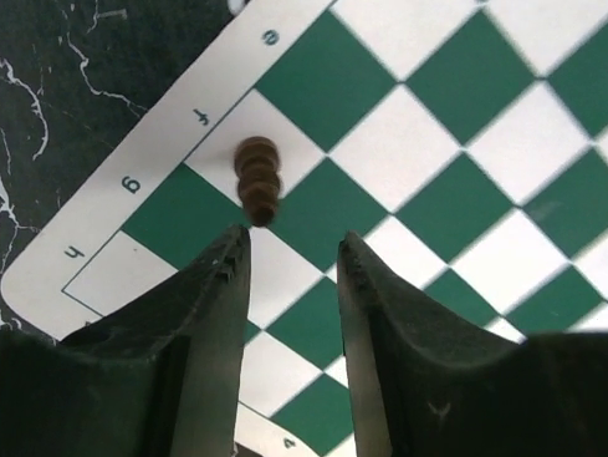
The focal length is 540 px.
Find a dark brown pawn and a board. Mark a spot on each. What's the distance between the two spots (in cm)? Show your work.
Dark brown pawn: pixel (256, 162), depth ≈ 18.2 cm
Board: pixel (527, 66), depth ≈ 19.0 cm
Difference across the image ≈ 10.1 cm
Depth difference = 19.0 − 18.2 = 0.8 cm
Straight-line distance = √(difference across the image² + depth difference²) = √(10.1² + 0.8²) = 10.1 cm
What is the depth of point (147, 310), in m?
0.087
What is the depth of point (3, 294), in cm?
20.8
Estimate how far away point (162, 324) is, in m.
0.081
